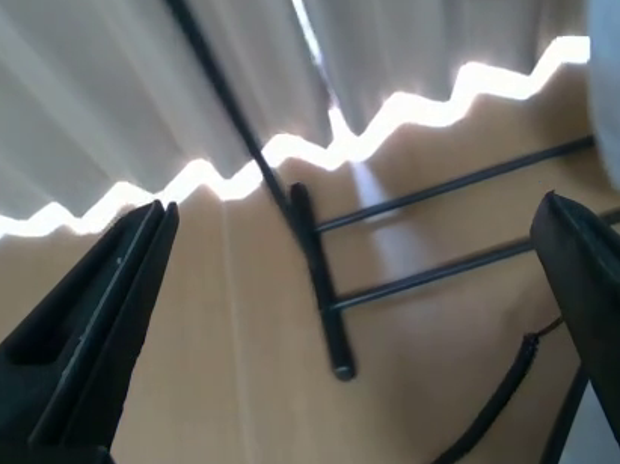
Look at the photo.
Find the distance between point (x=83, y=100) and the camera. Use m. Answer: about 0.815 meters
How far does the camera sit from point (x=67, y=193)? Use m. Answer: about 0.963 meters
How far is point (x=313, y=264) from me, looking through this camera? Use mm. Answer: about 843 millimeters
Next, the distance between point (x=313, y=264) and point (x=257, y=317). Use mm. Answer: about 159 millimeters
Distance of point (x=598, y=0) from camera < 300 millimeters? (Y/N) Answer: N
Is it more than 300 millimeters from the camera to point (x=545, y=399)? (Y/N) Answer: Y
